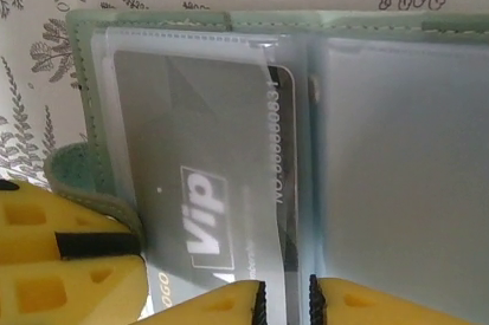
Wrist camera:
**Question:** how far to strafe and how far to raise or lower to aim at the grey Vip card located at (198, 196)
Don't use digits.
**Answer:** Left: two centimetres; up: one centimetre.

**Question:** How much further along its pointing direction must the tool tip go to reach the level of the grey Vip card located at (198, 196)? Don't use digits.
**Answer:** Three centimetres.

